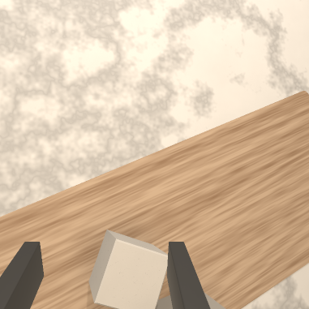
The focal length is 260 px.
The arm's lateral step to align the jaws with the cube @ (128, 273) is 0.9 centimeters to the right.
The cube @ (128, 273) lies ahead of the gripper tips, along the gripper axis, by 8.5 centimeters.
